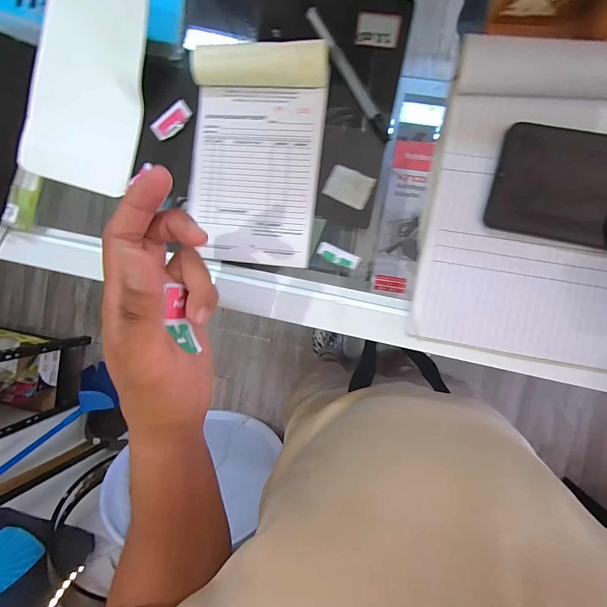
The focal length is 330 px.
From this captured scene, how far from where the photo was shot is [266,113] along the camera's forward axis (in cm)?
27.4

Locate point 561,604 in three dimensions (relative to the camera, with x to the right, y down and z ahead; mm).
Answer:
(112, 131, 145)

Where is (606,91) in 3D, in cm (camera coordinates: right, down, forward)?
(20.1, -14.1, 22.0)

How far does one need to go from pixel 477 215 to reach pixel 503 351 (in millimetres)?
107

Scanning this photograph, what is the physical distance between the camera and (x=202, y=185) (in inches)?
11.24

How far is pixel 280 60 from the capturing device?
0.848 feet

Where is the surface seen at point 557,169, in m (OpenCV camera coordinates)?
(0.182, -0.096, 0.237)

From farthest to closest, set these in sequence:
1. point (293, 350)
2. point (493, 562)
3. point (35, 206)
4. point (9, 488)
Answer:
point (293, 350) → point (9, 488) → point (35, 206) → point (493, 562)

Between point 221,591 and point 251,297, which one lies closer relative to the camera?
point 221,591

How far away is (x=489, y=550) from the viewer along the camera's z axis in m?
0.169

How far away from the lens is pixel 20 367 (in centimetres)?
126.0

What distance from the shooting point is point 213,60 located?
26.0 centimetres

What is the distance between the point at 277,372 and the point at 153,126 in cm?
118.4

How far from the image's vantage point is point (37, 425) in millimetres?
1204

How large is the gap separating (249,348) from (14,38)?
1.206m

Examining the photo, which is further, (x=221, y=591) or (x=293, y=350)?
(x=293, y=350)

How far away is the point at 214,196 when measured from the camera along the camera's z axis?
0.937 ft

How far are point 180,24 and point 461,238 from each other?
298 mm

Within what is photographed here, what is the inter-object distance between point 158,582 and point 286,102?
393mm

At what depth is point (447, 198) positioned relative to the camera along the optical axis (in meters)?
0.254

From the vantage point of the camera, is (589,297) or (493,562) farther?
(589,297)

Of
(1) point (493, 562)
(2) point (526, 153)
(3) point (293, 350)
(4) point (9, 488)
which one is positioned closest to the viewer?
(1) point (493, 562)
